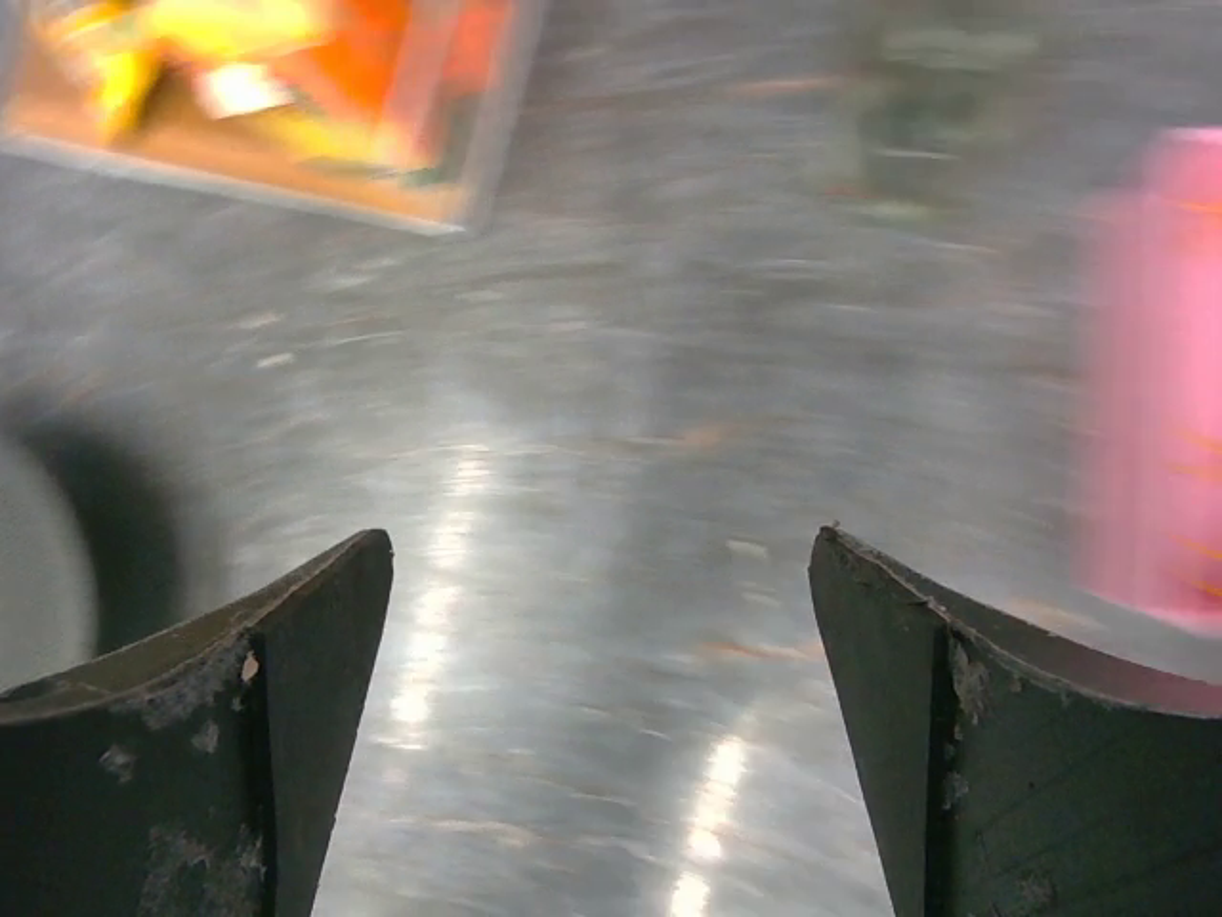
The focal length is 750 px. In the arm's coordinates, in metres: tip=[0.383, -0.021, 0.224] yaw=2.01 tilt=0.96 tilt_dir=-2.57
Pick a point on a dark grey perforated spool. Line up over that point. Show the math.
Dark grey perforated spool: at (48, 602)
Where the gripper would land: (678, 525)
Error right in the image ≈ -0.291 m
Error up in the image ≈ -0.034 m
Image right, in the arm's axes = (cos(yaw), sin(yaw)) = (cos(2.01), sin(2.01)) = (-0.425, 0.905)
Image up, in the arm's axes = (-sin(yaw), cos(yaw)) = (-0.905, -0.425)
Move = error right * image right + error up * image up = -0.291 * (-0.425, 0.905) + (-0.034) * (-0.905, -0.425) = (0.154, -0.249) m
Goal = tip + move = (0.383, -0.021) + (0.154, -0.249) = (0.537, -0.270) m
Length of the move = sqrt(0.154^2 + (-0.249)^2) = 0.293 m
Lined up before the move (within 0.02 m)? 0.293 >= 0.02, so no
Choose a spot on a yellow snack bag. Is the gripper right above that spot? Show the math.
Yellow snack bag: at (96, 42)
Where the gripper would land: (678, 525)
Error right in the image ≈ -0.292 m
Error up in the image ≈ 0.250 m
Image right, in the arm's axes = (cos(yaw), sin(yaw)) = (cos(2.01), sin(2.01)) = (-0.425, 0.905)
Image up, in the arm's axes = (-sin(yaw), cos(yaw)) = (-0.905, -0.425)
Move = error right * image right + error up * image up = -0.292 * (-0.425, 0.905) + 0.250 * (-0.905, -0.425) = (-0.102, -0.371) m
Goal = tip + move = (0.383, -0.021) + (-0.102, -0.371) = (0.281, -0.392) m
Length of the move = sqrt((-0.102)^2 + (-0.371)^2) = 0.385 m
Lined up (within 0.02 m)? 0.385 >= 0.02, so no
